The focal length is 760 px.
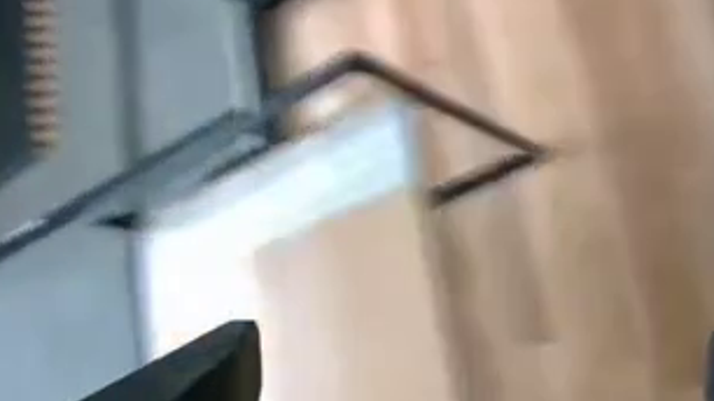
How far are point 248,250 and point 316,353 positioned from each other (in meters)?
0.074

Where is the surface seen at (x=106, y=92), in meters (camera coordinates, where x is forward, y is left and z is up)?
(2.481, 0.783, 0.339)

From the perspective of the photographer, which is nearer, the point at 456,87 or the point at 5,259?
the point at 456,87

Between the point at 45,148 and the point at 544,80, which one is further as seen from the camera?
the point at 45,148

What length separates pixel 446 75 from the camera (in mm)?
532

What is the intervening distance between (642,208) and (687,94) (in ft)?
0.229

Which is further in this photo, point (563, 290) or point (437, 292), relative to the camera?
point (563, 290)

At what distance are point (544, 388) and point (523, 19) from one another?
0.240m

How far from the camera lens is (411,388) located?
1.050 ft

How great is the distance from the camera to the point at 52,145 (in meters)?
2.608

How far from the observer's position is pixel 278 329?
0.377 m

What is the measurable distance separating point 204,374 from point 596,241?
38.0 cm

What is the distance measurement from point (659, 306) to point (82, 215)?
224.9 centimetres

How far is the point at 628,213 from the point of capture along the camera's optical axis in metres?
0.425

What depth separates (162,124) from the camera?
2265mm

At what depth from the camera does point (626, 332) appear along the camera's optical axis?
411 millimetres

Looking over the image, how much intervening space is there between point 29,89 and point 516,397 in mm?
2684

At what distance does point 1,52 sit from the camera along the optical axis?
2955 mm

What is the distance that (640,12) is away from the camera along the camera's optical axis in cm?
44.8

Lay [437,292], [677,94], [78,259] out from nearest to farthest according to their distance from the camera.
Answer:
1. [437,292]
2. [677,94]
3. [78,259]

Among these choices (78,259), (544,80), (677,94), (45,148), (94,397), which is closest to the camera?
(94,397)

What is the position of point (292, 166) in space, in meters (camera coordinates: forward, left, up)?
(0.394, 0.032, 0.017)

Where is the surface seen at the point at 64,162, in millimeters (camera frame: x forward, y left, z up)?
(2548, 940, 121)
